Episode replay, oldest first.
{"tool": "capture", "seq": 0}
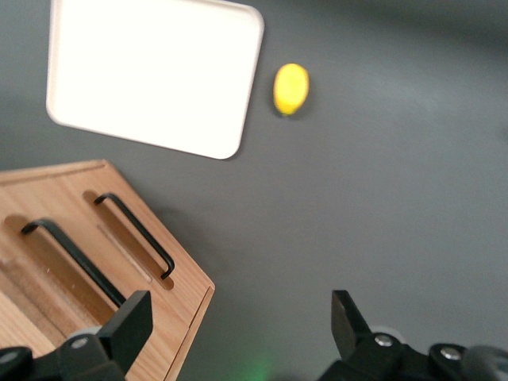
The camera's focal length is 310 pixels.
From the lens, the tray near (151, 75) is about 56 centimetres away.
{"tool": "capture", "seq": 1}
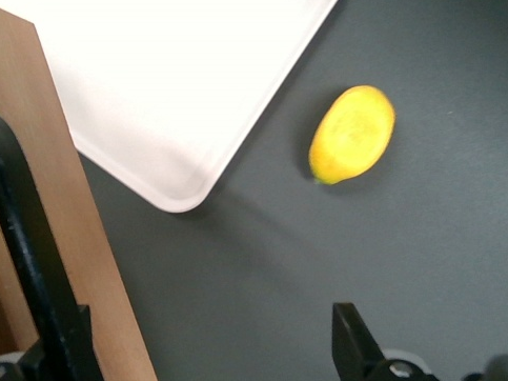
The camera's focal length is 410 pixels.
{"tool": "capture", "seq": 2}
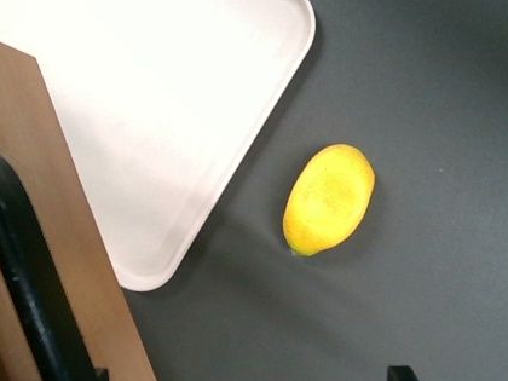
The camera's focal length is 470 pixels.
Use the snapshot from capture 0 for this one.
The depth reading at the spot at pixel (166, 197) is 61 centimetres.
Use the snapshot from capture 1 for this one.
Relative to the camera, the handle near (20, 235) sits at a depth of 10 centimetres.
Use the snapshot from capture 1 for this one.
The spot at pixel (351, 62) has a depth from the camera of 34 centimetres.
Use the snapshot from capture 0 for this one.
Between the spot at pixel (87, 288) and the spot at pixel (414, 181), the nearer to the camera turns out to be the spot at pixel (87, 288).
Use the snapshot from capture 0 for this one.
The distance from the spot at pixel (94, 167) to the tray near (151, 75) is 20 centimetres.
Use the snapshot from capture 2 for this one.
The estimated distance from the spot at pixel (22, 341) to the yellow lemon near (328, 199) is 21 centimetres.
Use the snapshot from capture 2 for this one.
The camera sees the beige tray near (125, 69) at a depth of 38 centimetres.
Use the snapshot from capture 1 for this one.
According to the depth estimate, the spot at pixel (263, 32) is 35 centimetres from the camera.
